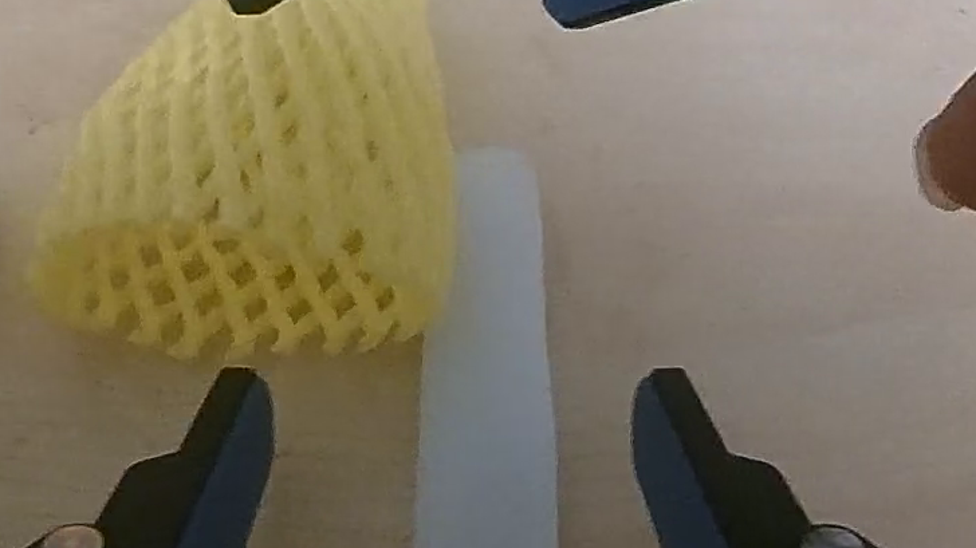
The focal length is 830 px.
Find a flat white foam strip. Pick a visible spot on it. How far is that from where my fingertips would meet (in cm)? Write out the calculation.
Where the fingertips would meet: at (445, 389), depth ≈ 13.1 cm
Flat white foam strip: at (492, 448), depth ≈ 14.6 cm
Forward = object depth − fingertip depth = 14.6 − 13.1 = 1.5 cm
Right of the fingertips ≈ 0.9 cm
Down from the fingertips ≈ 1.6 cm
Straight-line distance = √(forward² + right² + down²) = √(1.5² + 0.9² + 1.6²) = 2.4 cm
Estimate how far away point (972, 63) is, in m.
0.25
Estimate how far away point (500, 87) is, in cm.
21.3
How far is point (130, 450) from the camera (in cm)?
13.8
